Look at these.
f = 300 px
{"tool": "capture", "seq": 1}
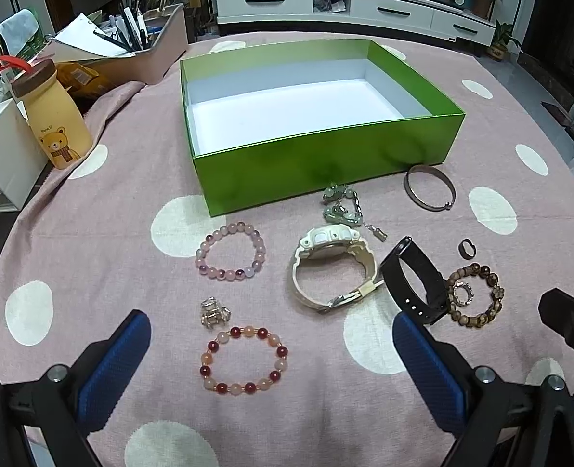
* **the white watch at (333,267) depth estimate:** 24.0 cm
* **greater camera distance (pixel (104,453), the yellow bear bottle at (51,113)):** the yellow bear bottle at (51,113)
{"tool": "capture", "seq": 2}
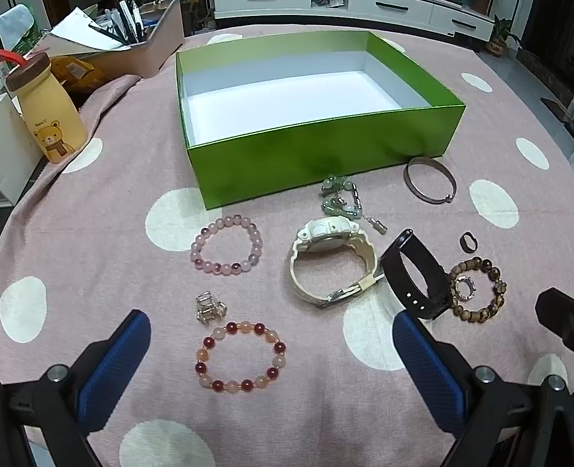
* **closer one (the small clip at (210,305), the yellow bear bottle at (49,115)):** the small clip
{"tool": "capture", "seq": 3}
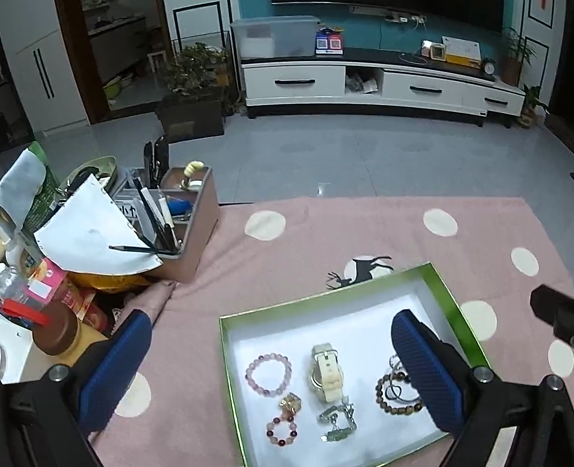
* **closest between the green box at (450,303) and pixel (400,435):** pixel (400,435)
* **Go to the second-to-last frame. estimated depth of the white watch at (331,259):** 23.4 cm
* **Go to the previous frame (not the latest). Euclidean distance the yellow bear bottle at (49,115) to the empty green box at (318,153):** 31.4 cm
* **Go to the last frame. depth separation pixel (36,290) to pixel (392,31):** 128.3 cm
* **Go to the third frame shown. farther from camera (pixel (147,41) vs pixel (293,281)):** pixel (147,41)
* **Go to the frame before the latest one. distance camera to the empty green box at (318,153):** 24.2 cm
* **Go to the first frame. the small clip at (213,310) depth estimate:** 20.7 cm
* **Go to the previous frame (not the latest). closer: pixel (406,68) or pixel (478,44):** pixel (406,68)
